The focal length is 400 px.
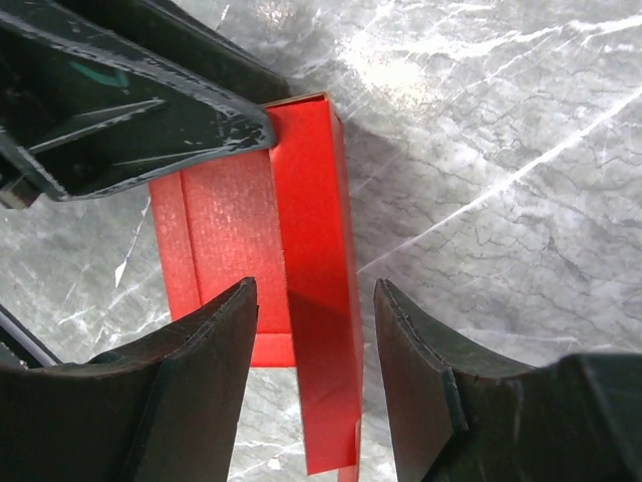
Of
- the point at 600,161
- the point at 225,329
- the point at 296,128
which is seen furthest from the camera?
the point at 600,161

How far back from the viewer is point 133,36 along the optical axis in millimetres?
141

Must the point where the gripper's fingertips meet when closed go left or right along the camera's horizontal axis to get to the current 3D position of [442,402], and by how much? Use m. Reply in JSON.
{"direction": "right", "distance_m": 0.022}

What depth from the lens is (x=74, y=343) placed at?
1.070 ft

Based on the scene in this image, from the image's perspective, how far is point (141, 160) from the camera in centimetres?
14.6

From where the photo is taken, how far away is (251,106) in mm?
130

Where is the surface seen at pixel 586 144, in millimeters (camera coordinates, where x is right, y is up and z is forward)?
(117, 43, 178)

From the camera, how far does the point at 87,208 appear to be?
29.3 centimetres

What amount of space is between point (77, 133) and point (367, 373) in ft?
0.623

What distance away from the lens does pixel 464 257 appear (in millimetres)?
205

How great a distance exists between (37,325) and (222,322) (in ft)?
1.091

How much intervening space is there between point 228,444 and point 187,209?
0.163 m

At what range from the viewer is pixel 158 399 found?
66mm

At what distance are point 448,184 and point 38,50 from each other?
0.173 metres

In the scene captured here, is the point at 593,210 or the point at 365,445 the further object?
the point at 365,445

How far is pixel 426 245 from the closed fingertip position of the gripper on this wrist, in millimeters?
86

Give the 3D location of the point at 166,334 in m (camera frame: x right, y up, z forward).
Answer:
(-0.037, -0.022, 0.090)

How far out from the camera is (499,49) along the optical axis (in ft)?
0.601

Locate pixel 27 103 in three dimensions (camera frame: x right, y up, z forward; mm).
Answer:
(-98, 44, 127)

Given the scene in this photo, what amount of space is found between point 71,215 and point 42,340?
0.126 m

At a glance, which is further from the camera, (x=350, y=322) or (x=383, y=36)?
(x=383, y=36)

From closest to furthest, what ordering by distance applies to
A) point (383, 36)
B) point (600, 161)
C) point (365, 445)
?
point (600, 161), point (383, 36), point (365, 445)

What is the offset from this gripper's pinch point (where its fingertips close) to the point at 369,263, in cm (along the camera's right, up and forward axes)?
(2.9, 0.4, 7.5)

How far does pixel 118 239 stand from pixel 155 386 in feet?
0.843

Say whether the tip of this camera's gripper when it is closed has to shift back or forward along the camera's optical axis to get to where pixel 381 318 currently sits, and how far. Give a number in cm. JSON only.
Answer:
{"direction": "back", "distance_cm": 2.0}

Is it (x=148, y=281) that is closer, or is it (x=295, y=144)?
(x=295, y=144)

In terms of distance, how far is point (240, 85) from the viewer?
150 mm
